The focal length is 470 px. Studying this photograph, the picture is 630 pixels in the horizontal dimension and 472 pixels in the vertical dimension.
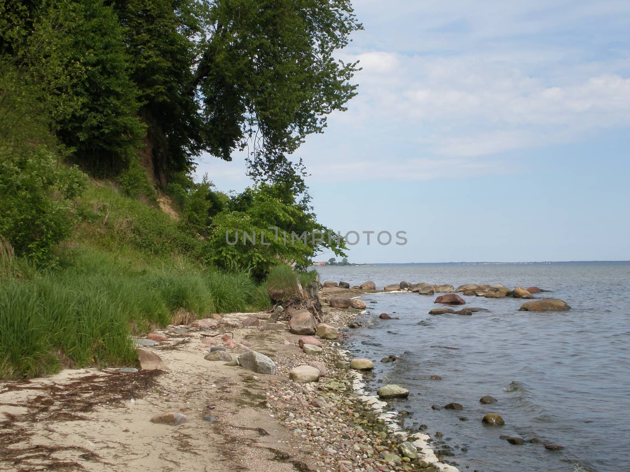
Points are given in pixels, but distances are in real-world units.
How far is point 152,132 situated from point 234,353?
17915mm

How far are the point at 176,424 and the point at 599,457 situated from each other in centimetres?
515

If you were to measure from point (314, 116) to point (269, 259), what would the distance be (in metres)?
9.36

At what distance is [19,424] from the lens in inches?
157

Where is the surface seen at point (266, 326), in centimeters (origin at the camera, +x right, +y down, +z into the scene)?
(-125, 236, 1212)

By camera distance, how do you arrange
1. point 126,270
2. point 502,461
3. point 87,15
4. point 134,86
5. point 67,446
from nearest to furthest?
1. point 67,446
2. point 502,461
3. point 126,270
4. point 87,15
5. point 134,86

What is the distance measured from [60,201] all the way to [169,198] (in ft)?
41.1

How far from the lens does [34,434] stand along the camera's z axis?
12.7 ft

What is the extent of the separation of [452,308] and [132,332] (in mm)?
18867

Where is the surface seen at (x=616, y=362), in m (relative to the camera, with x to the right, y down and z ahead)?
(7.19, 3.03, 11.13)

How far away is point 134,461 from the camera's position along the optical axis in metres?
3.73

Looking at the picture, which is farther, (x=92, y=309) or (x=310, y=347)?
(x=310, y=347)

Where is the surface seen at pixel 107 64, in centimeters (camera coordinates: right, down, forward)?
(-758, -629, 1705)

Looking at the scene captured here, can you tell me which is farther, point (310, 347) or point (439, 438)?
point (310, 347)

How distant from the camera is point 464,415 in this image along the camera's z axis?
704 cm

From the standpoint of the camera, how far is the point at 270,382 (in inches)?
279

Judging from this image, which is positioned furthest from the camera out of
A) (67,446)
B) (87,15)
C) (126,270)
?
(87,15)

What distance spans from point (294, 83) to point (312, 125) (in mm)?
2802

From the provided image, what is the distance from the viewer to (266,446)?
462 cm

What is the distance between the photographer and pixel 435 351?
11.9 m

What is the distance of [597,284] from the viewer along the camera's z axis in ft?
161

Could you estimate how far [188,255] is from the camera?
1675 centimetres

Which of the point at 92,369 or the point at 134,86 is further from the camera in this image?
the point at 134,86
